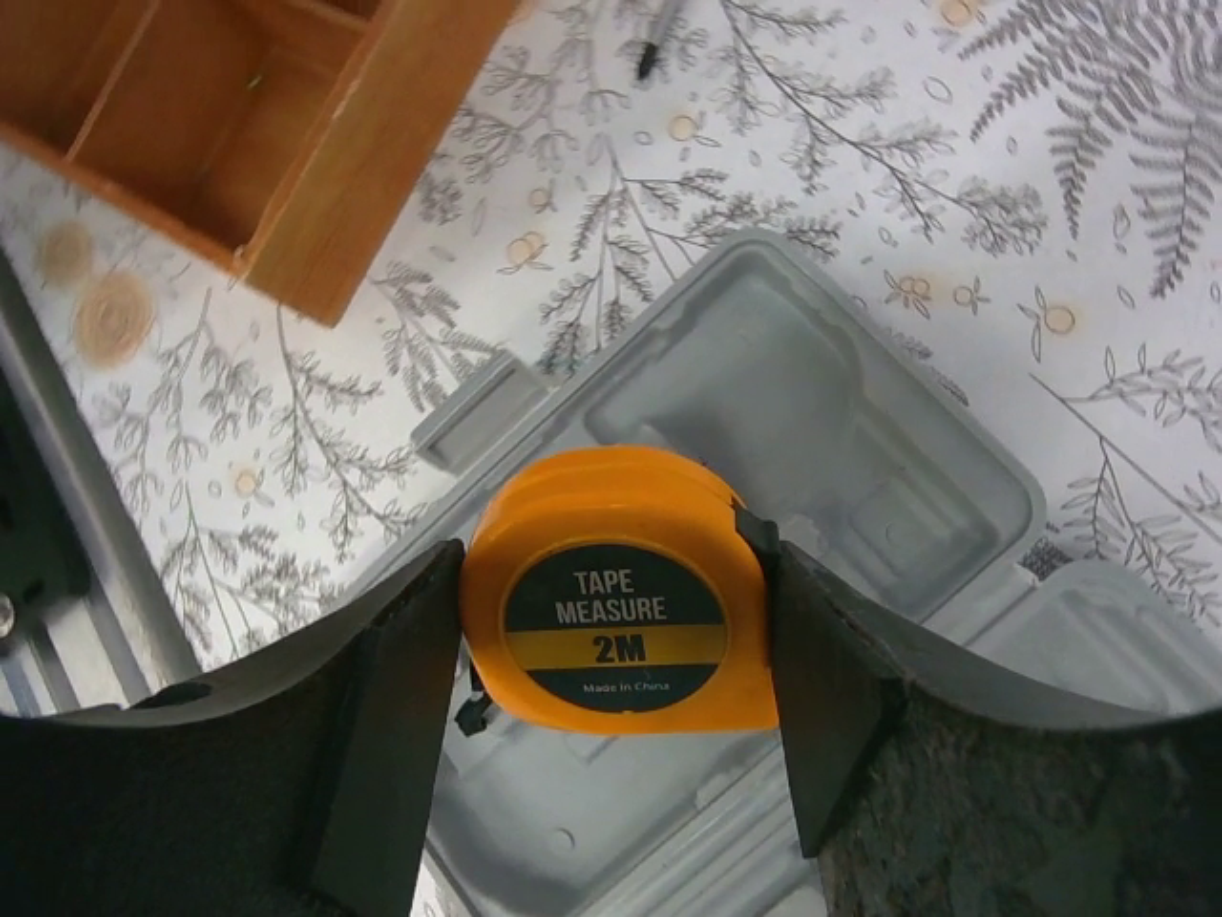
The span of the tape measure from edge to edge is 5.4 cm.
